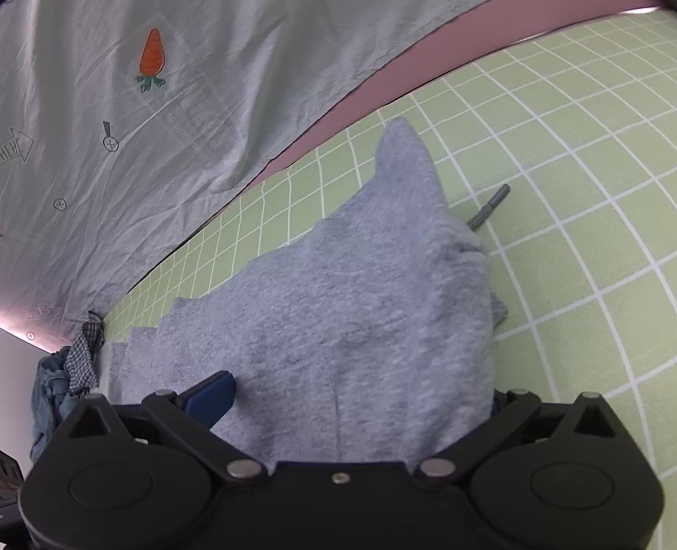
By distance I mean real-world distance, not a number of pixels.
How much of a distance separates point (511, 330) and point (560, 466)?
0.105 metres

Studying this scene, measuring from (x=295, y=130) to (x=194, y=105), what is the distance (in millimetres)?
118

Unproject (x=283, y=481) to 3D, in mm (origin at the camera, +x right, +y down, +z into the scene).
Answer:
(-10, 37, 51)

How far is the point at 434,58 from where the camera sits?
27.4cm

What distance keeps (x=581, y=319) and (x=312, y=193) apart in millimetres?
243

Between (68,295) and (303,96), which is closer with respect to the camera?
(303,96)

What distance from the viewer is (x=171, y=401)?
0.278ft

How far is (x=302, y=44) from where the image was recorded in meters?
0.272

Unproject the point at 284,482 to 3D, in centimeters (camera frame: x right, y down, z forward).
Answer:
(-1.0, 3.7, 5.1)

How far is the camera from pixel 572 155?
0.526ft

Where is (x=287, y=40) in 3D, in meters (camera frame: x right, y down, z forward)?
(-0.051, -0.233, 0.263)

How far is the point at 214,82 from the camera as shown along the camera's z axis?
0.285 metres

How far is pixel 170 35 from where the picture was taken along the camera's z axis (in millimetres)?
230

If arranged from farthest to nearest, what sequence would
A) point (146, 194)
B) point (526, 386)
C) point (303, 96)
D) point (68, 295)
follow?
point (68, 295) > point (146, 194) > point (303, 96) > point (526, 386)

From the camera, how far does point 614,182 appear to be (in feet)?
0.445

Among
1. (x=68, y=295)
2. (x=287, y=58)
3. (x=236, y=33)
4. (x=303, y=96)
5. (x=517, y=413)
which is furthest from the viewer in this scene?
(x=68, y=295)

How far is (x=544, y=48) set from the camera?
21.9cm

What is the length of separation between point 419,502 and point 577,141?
22.4 centimetres

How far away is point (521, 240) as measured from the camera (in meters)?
0.160

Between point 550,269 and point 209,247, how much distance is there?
35.7cm

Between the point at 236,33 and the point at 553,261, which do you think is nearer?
the point at 553,261

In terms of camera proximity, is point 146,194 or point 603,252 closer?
point 603,252
